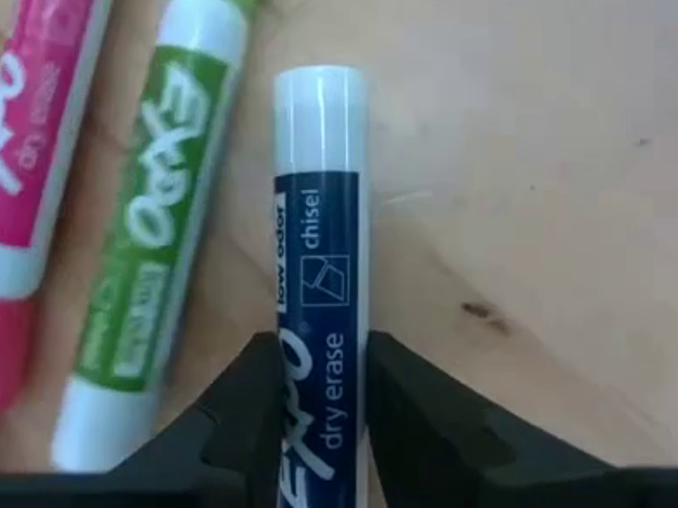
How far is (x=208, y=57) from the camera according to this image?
10.0 centimetres

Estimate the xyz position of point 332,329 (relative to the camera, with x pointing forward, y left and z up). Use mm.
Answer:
(97, 1, -13)

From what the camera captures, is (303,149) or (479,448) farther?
(303,149)

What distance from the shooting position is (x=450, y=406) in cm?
7.5

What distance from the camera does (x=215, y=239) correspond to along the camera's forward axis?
0.382 feet

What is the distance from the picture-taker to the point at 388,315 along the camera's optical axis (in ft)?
0.38

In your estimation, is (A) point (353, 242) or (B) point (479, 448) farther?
(A) point (353, 242)

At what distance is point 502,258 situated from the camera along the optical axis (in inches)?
4.53

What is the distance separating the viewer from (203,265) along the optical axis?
116 millimetres

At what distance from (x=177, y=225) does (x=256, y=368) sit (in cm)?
3.2

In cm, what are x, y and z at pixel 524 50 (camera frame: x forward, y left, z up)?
(11.5, -3.6, 4.0)

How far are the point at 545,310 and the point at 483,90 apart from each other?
0.04m

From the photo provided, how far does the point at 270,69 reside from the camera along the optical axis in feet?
0.38

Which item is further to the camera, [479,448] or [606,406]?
[606,406]

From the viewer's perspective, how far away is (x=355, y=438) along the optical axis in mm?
100

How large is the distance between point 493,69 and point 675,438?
7.9cm

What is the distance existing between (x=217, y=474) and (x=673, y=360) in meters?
0.10

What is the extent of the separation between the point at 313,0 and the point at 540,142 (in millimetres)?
54

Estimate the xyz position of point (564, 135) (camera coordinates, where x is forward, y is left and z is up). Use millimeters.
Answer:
(115, -43, 23)

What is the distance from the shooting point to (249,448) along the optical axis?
62 mm

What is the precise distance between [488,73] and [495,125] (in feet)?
0.03
